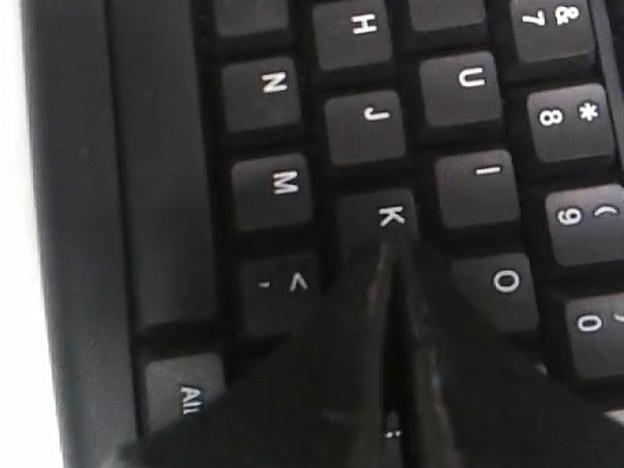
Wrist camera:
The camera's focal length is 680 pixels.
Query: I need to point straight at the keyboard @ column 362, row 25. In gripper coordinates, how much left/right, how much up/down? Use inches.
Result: left: 0.2 inches, then up: 1.8 inches
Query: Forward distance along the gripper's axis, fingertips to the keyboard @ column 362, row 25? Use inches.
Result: ~1.3 inches
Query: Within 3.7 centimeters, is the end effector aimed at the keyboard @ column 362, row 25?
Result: nope
